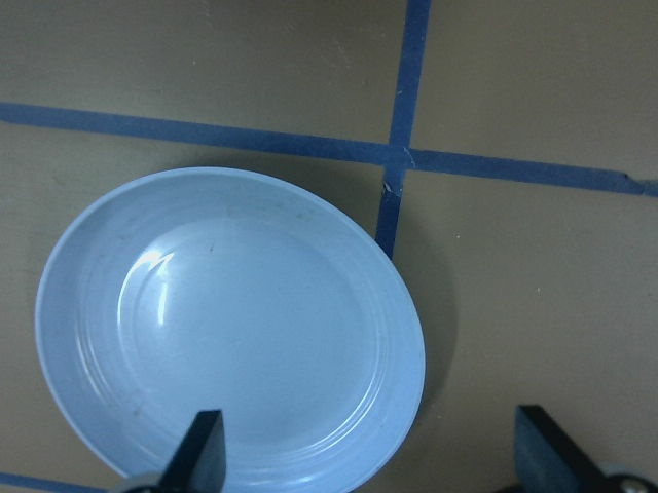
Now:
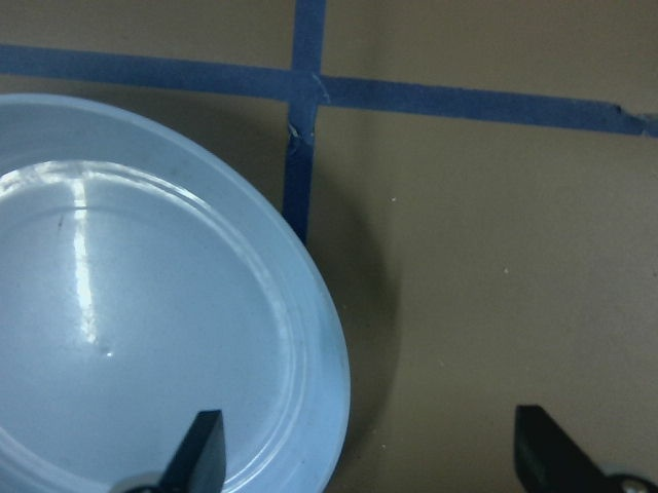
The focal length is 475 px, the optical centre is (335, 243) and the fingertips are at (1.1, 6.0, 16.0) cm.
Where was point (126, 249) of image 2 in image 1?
[259, 268]
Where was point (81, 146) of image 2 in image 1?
[234, 197]
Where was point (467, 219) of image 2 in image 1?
[511, 251]
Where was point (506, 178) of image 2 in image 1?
[541, 223]
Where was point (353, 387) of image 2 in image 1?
[426, 373]
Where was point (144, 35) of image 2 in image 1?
[283, 118]
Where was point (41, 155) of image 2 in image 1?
[207, 203]
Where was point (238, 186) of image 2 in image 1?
[347, 225]
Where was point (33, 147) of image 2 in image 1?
[203, 198]
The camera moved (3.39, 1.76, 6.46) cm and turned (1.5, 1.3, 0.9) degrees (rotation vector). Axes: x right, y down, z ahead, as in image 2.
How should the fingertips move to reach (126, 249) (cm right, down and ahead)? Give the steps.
Same point in image 1: (259, 268)
Lens distortion: small
With the camera's turn undone = (259, 268) rotated by (-1.5, -1.3, -0.9) degrees = (248, 282)
Disparity in x = 248 - 126 = 122 px
Pixels from centre = 248 - 335 = -87 px
Depth = (focal length * move right - pixels from centre * move ahead) / disparity = (475 * 3.39 - (-87) * 6.46) / 122 = (1610.25 - (-562.02)) / 122 = 2172.27 / 122 = 17.8 cm
Right of the camera = (x - centre x) * depth / focal length = (126 - 335) * 17.8 / 475 = -7.8 cm
Down from the camera = (y - centre y) * depth / focal length = (249 - 243) * 17.8 / 475 = 0.2 cm
From the fingertips = (right, down, depth) - fingertips = (-7.8, 0.2, 17.8) - (1.1, 6.0, 16.0) = (-8.9, -5.8, 1.8) cm
Would the fingertips close on that exact spot? no
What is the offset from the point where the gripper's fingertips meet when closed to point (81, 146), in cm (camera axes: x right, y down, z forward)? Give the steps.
Same point in image 1: (234, 197)
Lens distortion: small
With the camera's turn undone = (234, 197) rotated by (-1.5, -1.3, -0.9) degrees = (222, 211)
Disparity in x = 222 - 81 = 141 px
Pixels from centre = 222 - 335 = -113 px
Depth = (focal length * move right - pixels from centre * move ahead) / disparity = (475 * 3.39 - (-113) * 6.46) / 141 = (1610.25 - (-729.98)) / 141 = 2340.23 / 141 = 16.6 cm
Right of the camera = (x - centre x) * depth / focal length = (81 - 335) * 16.6 / 475 = -8.9 cm
Down from the camera = (y - centre y) * depth / focal length = (146 - 243) * 16.6 / 475 = -3.4 cm
From the fingertips = (right, down, depth) - fingertips = (-8.9, -3.4, 16.6) - (1.1, 6.0, 16.0) = (-10.0, -9.4, 0.6) cm
Would the fingertips close on that exact spot? no
